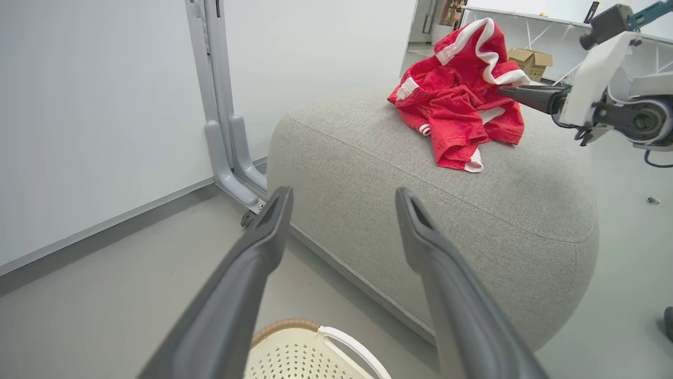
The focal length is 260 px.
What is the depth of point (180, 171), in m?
0.63
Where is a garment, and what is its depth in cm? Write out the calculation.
Location: (445, 98)
Opposite edges: (423, 133), (516, 63)
Span in the image = √((516 - 423)² + (133 - 63)²) = 116 px
Actual span ≈ 16.6 cm
Distance from the camera = focal length · actual span / span in the image = 260 · 16.6 / 116 = 37.2 cm
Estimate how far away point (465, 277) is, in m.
0.07
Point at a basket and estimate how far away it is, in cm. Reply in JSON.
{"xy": [293, 349], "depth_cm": 35.6}
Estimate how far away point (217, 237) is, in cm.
63.5
